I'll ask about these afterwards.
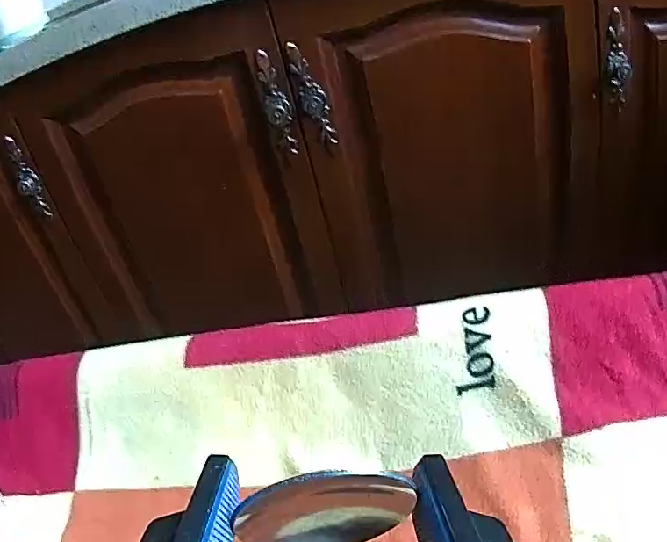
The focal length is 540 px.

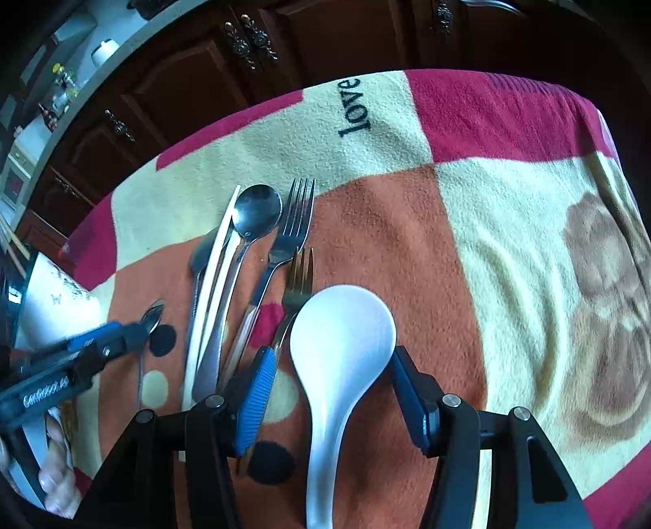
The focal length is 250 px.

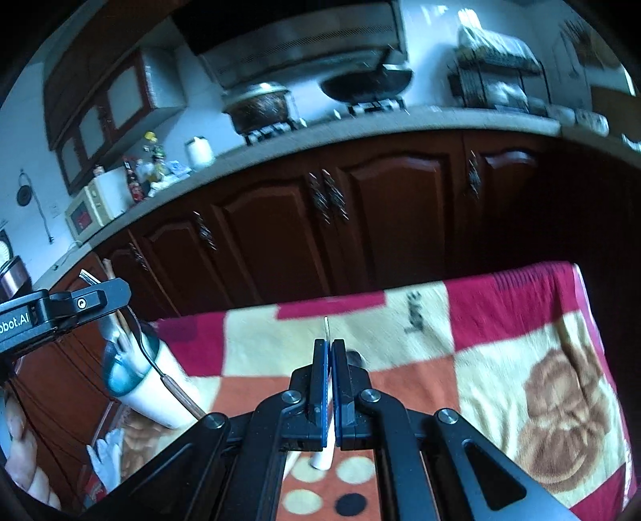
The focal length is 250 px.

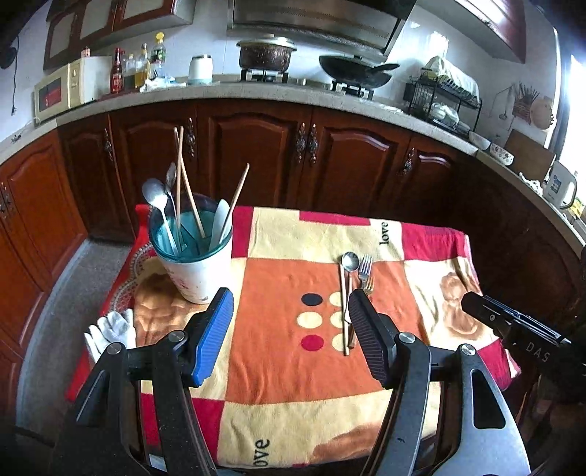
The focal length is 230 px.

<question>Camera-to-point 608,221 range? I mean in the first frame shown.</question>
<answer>740 mm</answer>
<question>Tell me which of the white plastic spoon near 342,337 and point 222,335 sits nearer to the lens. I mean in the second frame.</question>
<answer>the white plastic spoon near 342,337</answer>
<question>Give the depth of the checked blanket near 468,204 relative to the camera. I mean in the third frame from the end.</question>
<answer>139 mm</answer>
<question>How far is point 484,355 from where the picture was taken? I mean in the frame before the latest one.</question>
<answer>256 mm</answer>
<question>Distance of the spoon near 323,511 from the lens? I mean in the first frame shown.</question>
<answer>105 mm</answer>
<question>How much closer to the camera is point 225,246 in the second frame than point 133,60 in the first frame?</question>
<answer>455 mm</answer>
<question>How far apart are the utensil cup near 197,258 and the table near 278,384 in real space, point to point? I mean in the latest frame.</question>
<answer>197 mm</answer>
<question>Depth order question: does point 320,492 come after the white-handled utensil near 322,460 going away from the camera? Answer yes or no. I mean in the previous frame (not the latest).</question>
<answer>no</answer>
